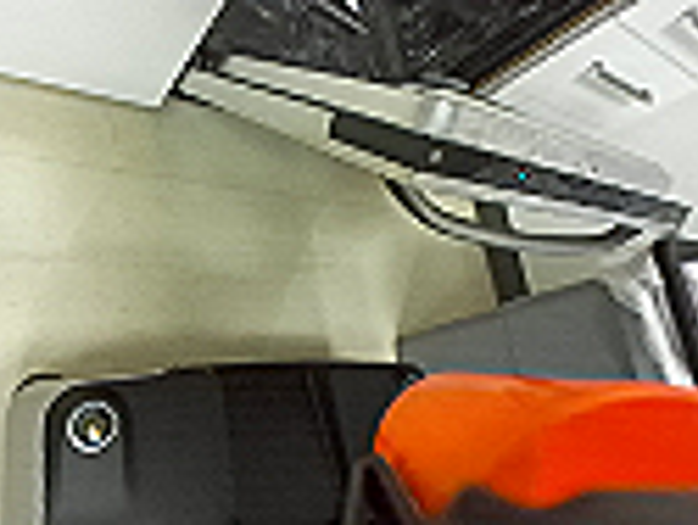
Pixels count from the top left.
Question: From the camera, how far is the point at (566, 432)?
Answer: ~10.6 cm

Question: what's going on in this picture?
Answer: it's a tilted, blurry view of a pale floor with white drawers, a white panel with a curved handle, and black and orange objects up close.

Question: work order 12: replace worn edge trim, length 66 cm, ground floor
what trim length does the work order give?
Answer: 66 cm

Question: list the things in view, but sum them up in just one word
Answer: furnishings

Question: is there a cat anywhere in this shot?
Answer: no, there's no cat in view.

